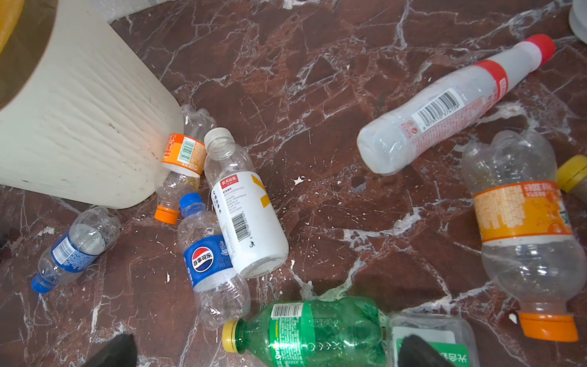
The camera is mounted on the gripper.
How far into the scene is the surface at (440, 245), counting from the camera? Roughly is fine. approximately 30 cm
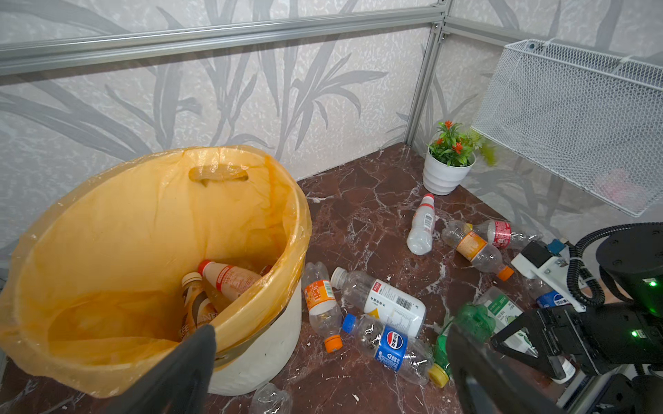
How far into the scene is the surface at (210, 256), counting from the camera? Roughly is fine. approximately 45 cm
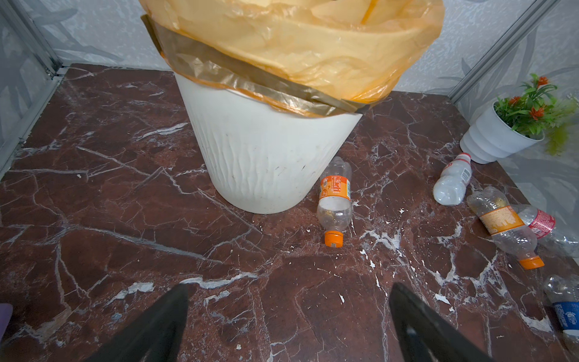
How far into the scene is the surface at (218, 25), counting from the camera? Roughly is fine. approximately 12 cm
